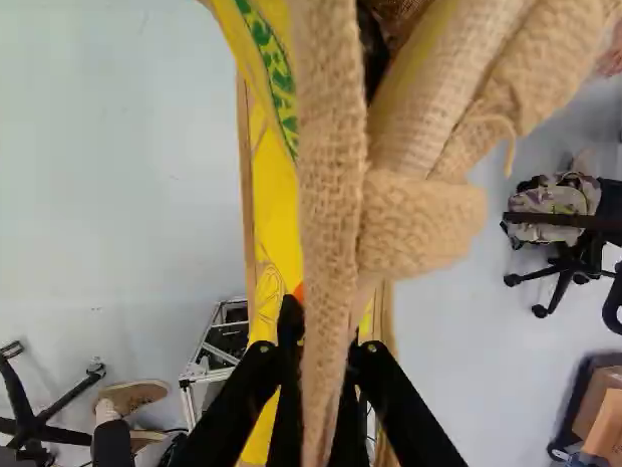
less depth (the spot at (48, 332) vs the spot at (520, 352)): The spot at (48, 332)
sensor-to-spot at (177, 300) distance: 110.1 centimetres
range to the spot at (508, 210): 131.7 centimetres
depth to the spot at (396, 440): 9.1 centimetres
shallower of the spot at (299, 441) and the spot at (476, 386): The spot at (299, 441)
